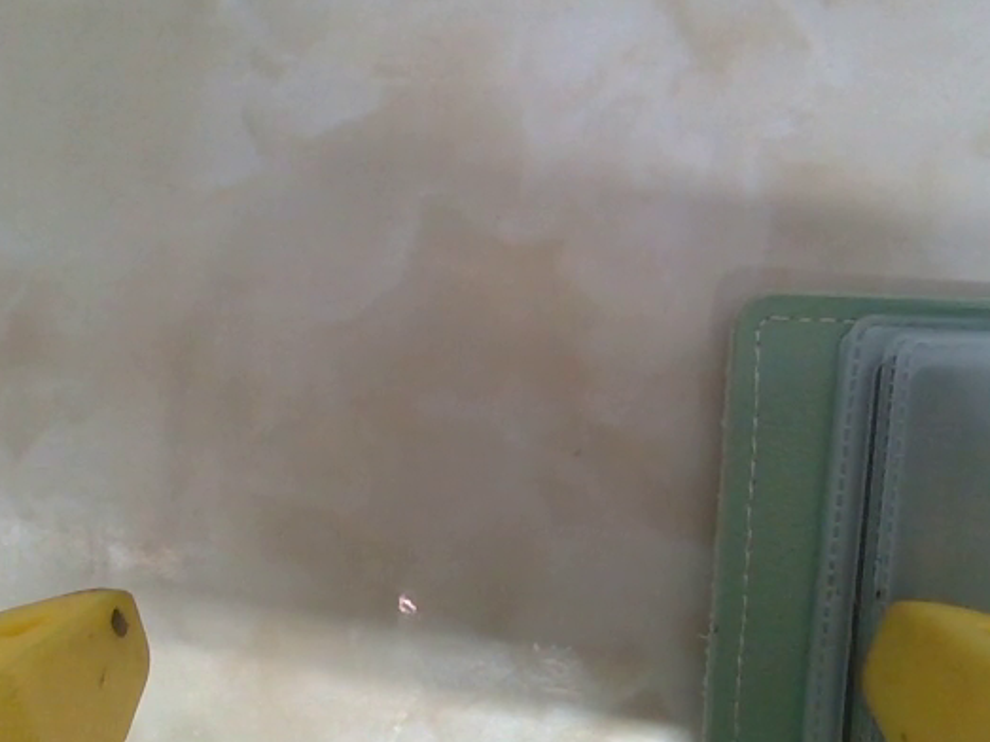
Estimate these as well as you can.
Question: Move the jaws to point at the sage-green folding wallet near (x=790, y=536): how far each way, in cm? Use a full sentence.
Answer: The gripper is lined up with the sage-green folding wallet near (x=790, y=536) once it moves 3.8 cm right and 0.6 cm up.

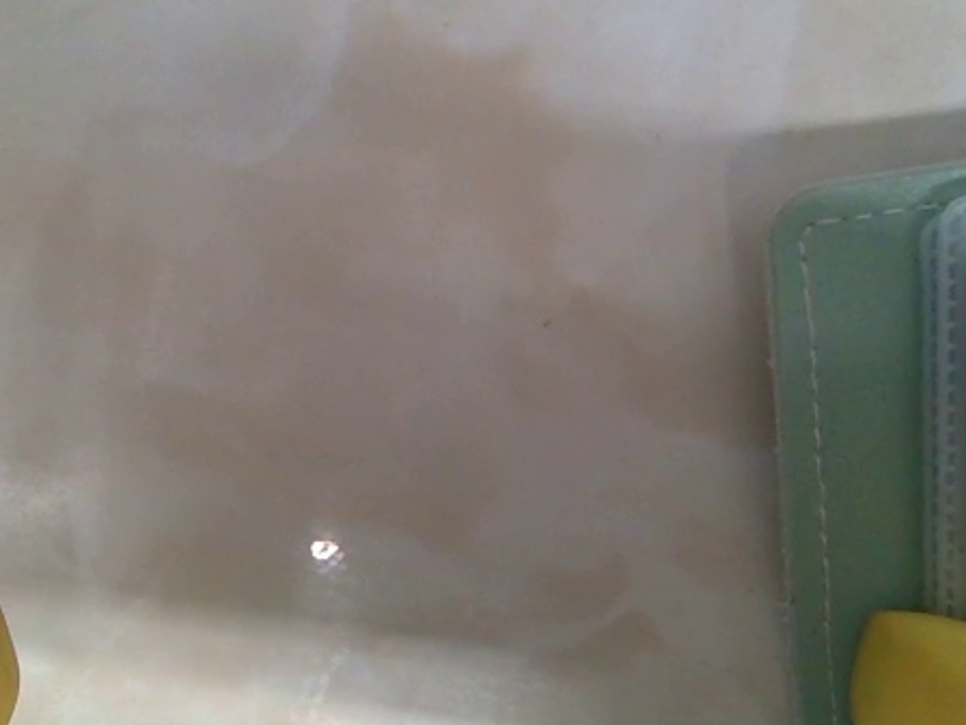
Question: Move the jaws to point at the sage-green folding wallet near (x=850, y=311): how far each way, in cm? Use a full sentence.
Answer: The gripper is lined up with the sage-green folding wallet near (x=850, y=311) once it moves 4.5 cm right and 3.5 cm up.

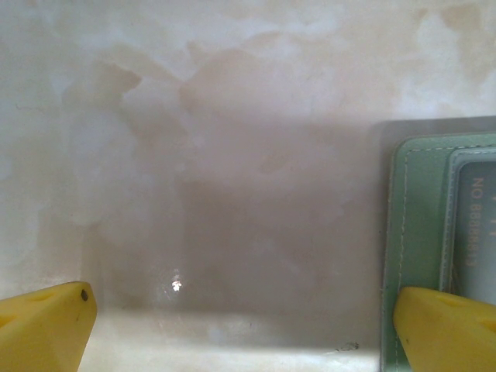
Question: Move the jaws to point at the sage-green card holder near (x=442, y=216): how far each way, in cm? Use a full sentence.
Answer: The gripper is lined up with the sage-green card holder near (x=442, y=216) once it moves 5.4 cm right and 2.8 cm up.

